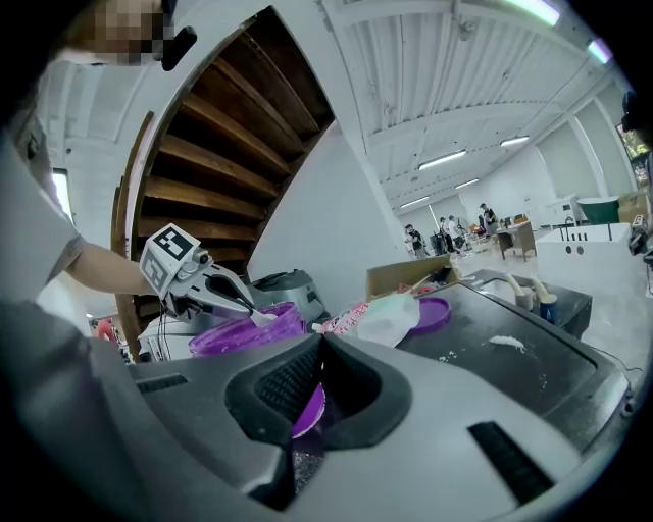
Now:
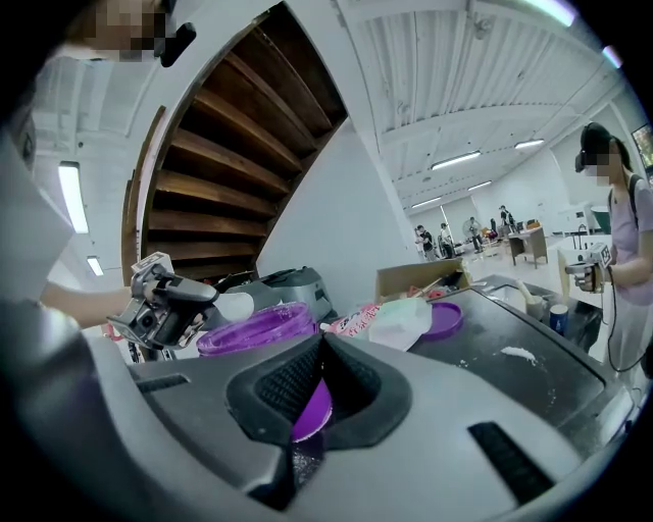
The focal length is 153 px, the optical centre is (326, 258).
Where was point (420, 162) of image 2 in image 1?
[408, 163]
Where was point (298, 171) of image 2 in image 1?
[286, 175]
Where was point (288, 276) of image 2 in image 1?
[279, 280]
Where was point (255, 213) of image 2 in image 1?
[244, 217]
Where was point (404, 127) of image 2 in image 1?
[391, 129]
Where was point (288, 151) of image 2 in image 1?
[276, 155]
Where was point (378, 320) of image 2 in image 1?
[366, 317]
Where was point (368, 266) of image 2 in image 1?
[358, 266]
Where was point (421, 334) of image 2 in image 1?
[410, 329]
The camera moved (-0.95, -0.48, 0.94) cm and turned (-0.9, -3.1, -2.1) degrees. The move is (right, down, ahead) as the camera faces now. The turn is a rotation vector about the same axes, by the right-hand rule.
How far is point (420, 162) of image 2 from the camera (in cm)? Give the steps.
Match in image 1: (408, 163)
Lens distortion: too large to triangulate
Estimated depth: about 276.5 cm
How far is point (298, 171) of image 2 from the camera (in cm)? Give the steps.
Match in image 1: (286, 175)
Lens distortion: too large to triangulate
Estimated depth: about 151.3 cm
